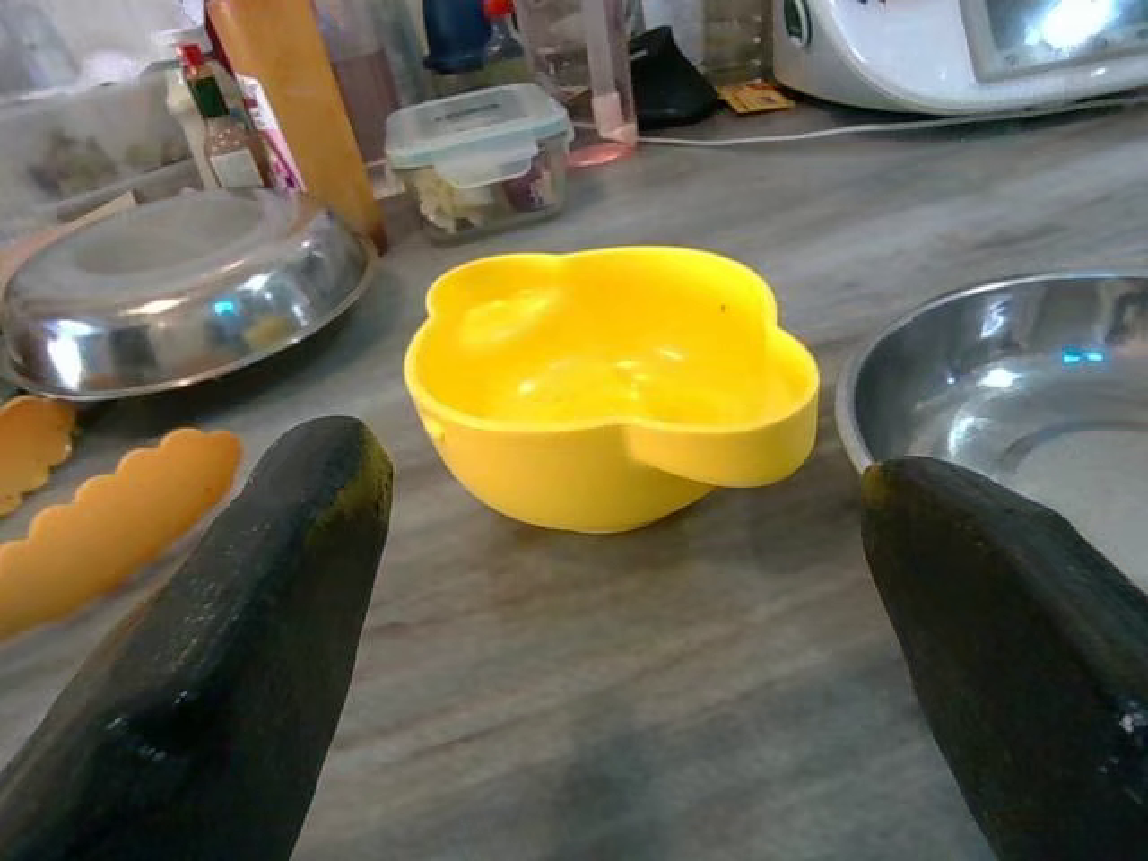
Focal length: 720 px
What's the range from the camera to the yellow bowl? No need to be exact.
253mm

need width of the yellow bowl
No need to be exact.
102mm

